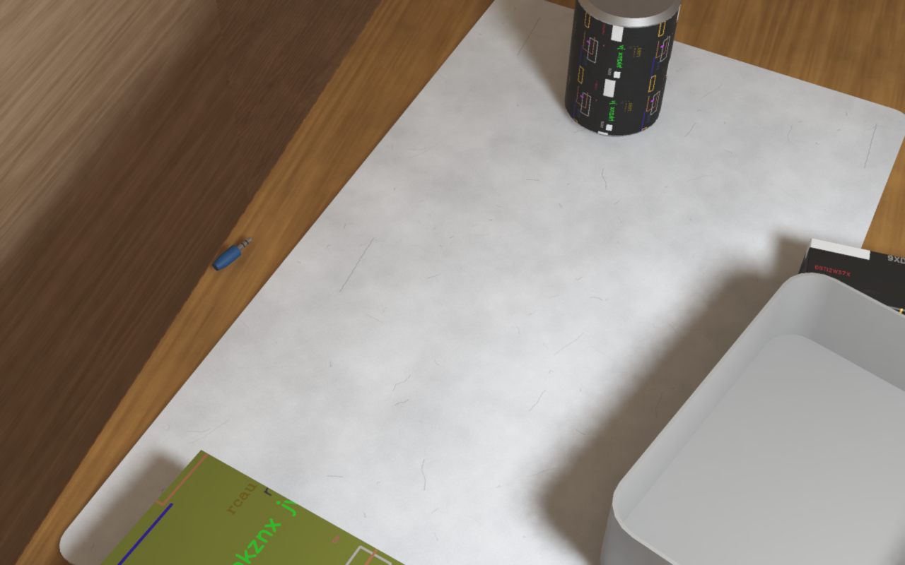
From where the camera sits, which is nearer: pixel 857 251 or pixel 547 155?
pixel 857 251

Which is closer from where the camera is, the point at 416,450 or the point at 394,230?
the point at 416,450

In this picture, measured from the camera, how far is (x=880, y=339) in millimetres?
749

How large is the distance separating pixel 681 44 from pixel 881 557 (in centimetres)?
46.9

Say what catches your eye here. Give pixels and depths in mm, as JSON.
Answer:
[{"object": "can", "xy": [619, 63], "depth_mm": 860}]

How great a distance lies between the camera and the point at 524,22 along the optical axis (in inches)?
39.71

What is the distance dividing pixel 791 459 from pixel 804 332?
9.7 centimetres

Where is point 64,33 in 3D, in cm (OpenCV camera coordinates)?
(-35.7, -23.0, 111.7)

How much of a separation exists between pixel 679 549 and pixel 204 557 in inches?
10.43

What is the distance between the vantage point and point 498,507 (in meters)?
0.708

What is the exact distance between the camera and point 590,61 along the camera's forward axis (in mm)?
871

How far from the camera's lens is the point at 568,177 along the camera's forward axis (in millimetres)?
889

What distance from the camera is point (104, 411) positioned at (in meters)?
1.396

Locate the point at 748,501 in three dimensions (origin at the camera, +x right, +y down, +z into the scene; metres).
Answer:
(0.173, 0.128, 0.709)

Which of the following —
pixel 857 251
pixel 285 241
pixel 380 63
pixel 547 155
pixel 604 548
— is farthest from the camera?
pixel 380 63

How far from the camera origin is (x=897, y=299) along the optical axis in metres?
0.767

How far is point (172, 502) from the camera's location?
673 mm

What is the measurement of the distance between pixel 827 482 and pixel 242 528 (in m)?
0.342
